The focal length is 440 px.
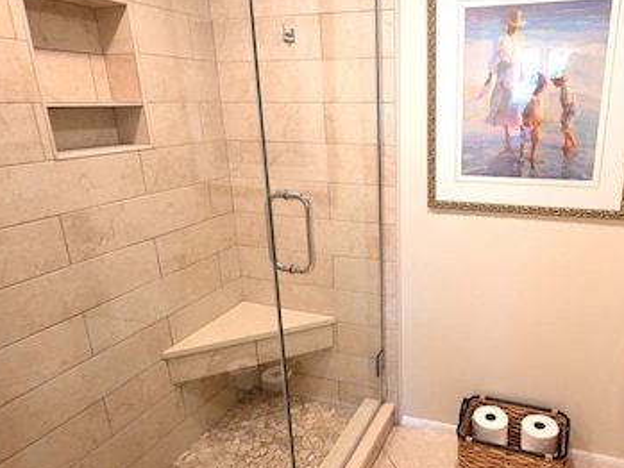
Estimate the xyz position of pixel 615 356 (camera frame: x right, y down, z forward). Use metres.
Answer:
(1.16, 0.47, 1.46)

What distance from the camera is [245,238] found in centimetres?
220

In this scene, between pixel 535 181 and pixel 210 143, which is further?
pixel 210 143

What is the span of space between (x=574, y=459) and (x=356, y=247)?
51.2 inches

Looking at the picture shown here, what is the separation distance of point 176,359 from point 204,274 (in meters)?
0.38

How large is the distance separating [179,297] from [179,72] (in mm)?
925

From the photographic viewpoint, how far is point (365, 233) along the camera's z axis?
6.11 feet

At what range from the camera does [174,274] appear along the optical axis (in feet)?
6.61

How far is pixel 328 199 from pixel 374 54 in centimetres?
59

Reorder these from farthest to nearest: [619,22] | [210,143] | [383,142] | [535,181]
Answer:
1. [210,143]
2. [383,142]
3. [535,181]
4. [619,22]

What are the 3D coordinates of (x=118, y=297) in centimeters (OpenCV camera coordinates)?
(-67, 23, 181)

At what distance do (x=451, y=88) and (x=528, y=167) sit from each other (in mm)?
396

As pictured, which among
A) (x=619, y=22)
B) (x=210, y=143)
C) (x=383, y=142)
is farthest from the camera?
(x=210, y=143)

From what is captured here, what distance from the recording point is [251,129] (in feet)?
6.60

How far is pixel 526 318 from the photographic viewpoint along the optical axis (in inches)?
63.1

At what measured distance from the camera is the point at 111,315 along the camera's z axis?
1782 millimetres

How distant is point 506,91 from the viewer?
4.65 ft

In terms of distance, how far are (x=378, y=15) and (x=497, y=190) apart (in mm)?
782

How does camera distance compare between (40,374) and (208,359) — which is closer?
(40,374)

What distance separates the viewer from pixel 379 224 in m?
1.83

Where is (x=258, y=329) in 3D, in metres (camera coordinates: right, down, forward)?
(-0.21, 0.43, 2.08)

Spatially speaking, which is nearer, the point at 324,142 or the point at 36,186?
the point at 36,186

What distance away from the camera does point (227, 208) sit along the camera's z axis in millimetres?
2196
